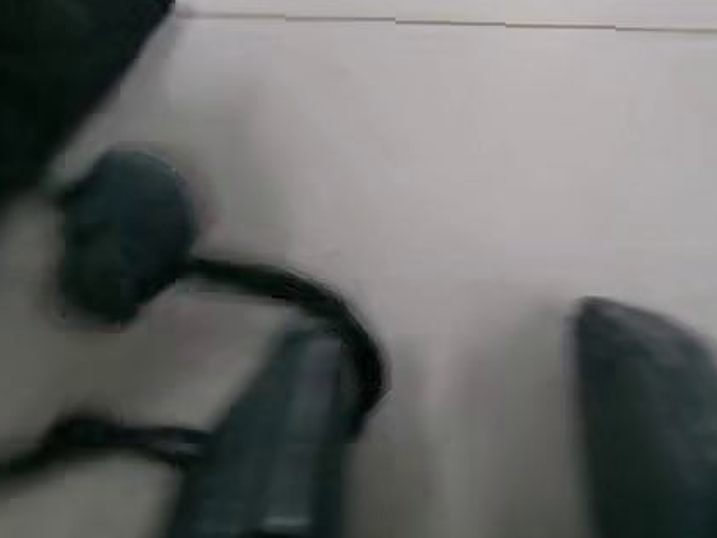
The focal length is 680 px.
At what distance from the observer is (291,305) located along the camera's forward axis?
106mm

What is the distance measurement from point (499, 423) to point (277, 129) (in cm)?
7.2

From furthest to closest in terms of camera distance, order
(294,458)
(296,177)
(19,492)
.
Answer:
(296,177) > (19,492) > (294,458)

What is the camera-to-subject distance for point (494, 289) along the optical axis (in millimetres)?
107

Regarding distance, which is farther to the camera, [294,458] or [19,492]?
[19,492]

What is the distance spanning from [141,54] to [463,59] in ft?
0.230

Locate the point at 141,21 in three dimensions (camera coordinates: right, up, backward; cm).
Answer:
(-4.8, 5.5, -14.8)

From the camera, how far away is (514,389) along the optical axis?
9.7cm

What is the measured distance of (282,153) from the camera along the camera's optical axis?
0.420 ft

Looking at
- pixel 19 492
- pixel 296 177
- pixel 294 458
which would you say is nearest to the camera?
pixel 294 458

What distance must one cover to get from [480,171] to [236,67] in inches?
2.34

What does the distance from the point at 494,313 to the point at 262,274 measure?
3.7cm

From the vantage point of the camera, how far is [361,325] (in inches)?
4.01

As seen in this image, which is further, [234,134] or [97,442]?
[234,134]

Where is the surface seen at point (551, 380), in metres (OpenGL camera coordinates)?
(0.028, -0.016, -0.097)

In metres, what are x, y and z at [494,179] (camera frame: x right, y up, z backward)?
(0.025, 0.016, -0.120)

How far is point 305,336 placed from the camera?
82 millimetres

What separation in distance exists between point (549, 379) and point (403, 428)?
22 mm

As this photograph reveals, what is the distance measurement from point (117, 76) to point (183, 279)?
57 millimetres

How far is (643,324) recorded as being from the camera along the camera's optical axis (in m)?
0.083

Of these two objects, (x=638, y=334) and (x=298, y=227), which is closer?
(x=638, y=334)

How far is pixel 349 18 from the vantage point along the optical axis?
0.504ft

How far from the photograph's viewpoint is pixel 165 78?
0.143 m
